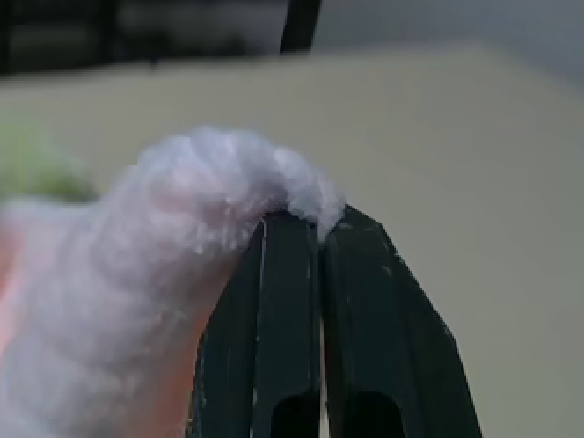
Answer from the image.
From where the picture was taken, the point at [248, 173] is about 4.7 inches away.
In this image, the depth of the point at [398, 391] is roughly 3.3 inches.
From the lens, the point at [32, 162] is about 19.6 inches away.
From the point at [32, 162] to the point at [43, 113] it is 6.8 inches.
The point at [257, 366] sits 3.4 inches from the camera.
